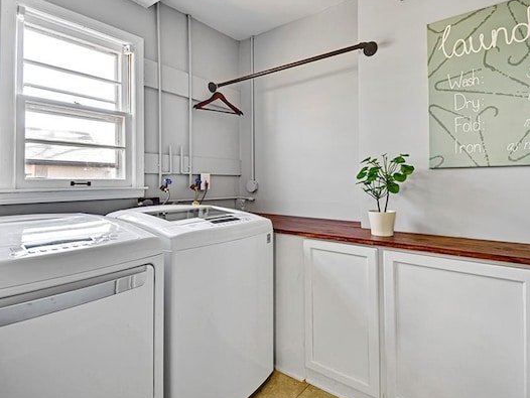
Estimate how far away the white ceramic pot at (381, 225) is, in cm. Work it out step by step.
Opposite edges: (368, 218), (395, 218)
Actual size: about 15.3 cm
Size in pixels = 395 - 368 = 27 px
Focal length: about 300 px
Depth = focal length * actual size / size in pixels = 300 * 15.3 / 27 = 170.0 cm
